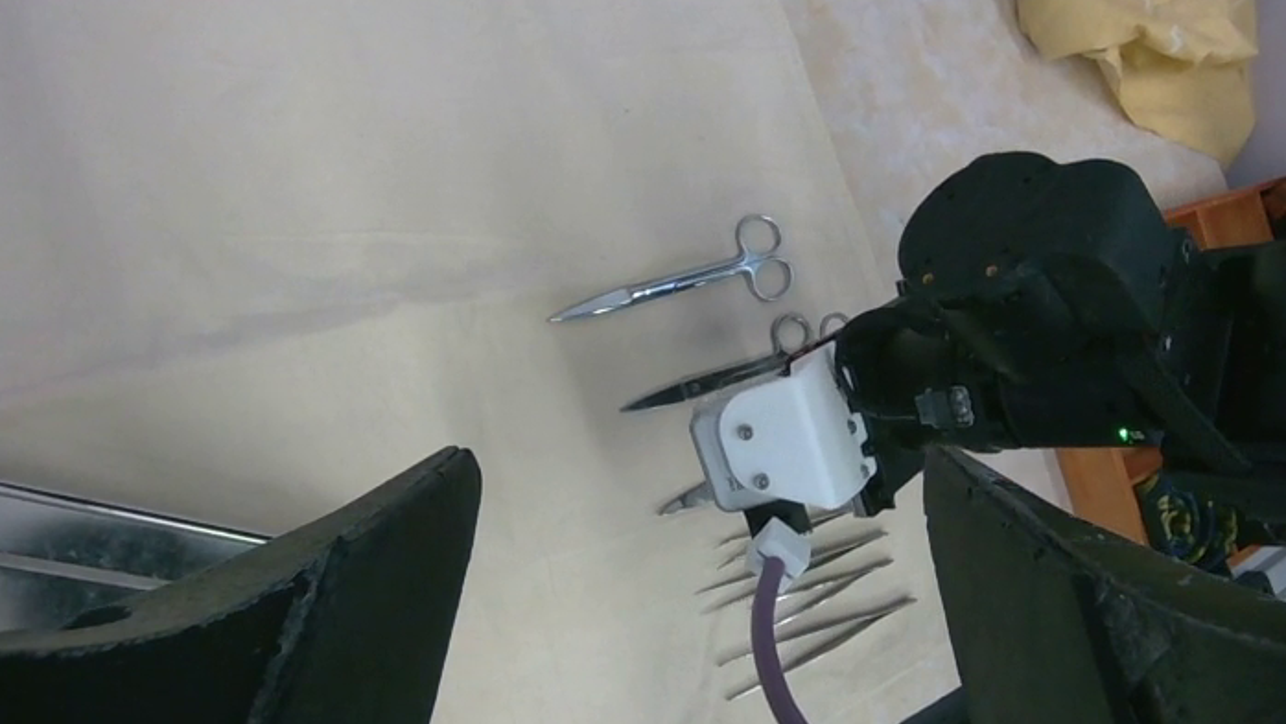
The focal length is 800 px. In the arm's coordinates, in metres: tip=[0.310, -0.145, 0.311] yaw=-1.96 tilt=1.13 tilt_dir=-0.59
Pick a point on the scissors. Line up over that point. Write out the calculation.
Scissors: at (752, 258)
Going straight down, the gripper lands at: (479, 509)
Gap right in the picture ≈ 0.155 m
Gap up in the picture ≈ 0.157 m
Picture right, in the arm's axes = (cos(yaw), sin(yaw)) = (cos(-1.96), sin(-1.96)) = (-0.379, -0.925)
Picture up, in the arm's axes = (-sin(yaw), cos(yaw)) = (0.925, -0.379)
Move = gap right * picture right + gap up * picture up = 0.155 * (-0.379, -0.925) + 0.157 * (0.925, -0.379) = (0.086, -0.203) m
Target = tip + move = (0.310, -0.145) + (0.086, -0.203) = (0.396, -0.348) m
Length of the move = sqrt(0.086^2 + (-0.203)^2) = 0.220 m
Lined up already (within 0.02 m)? 0.220 >= 0.02, so no
